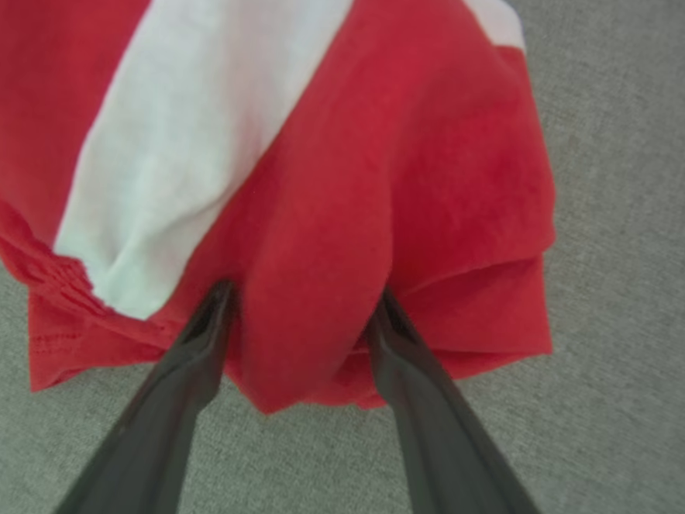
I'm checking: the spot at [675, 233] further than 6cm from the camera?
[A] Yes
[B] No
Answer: A
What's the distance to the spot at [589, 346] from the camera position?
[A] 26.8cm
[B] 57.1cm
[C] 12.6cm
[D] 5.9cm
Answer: C
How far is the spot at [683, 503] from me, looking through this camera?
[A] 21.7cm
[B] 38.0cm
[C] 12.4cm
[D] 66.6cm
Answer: C
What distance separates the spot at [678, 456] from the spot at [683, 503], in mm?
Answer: 15mm
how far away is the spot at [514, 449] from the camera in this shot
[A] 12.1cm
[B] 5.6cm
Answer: A
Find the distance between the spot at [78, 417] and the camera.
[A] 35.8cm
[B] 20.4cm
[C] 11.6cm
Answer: C
